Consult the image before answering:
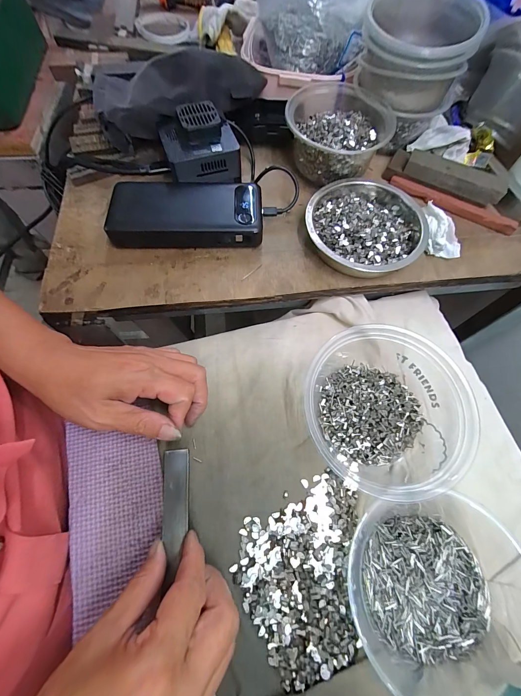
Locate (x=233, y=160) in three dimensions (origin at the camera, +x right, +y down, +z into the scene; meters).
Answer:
(-0.029, -0.205, 0.324)

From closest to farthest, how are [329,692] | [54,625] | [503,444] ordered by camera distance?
[329,692]
[54,625]
[503,444]

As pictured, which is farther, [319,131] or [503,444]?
[319,131]

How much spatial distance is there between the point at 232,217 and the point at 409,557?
0.331 metres

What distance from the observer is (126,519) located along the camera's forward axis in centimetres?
24.2

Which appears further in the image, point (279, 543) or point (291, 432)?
point (291, 432)

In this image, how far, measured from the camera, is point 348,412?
269 millimetres

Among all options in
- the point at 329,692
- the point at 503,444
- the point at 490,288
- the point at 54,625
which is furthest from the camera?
the point at 490,288

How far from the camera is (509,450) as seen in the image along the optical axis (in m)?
0.271

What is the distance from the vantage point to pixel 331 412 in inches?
10.67

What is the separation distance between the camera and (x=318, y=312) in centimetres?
32.6

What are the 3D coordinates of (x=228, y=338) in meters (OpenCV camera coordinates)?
(-0.033, -0.011, 0.313)

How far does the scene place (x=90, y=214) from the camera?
332 mm

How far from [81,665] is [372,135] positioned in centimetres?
48.4

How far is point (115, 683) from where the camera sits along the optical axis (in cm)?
13.4

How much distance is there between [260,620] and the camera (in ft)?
0.697

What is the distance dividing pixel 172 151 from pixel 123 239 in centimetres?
10.9

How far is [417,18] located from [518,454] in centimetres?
46.4

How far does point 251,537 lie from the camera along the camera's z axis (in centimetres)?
23.5

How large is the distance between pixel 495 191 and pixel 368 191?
0.447 ft

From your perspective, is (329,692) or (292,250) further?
(292,250)

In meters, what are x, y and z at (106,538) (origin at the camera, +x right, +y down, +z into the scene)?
(-0.120, 0.148, 0.237)

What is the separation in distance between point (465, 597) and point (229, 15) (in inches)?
27.81
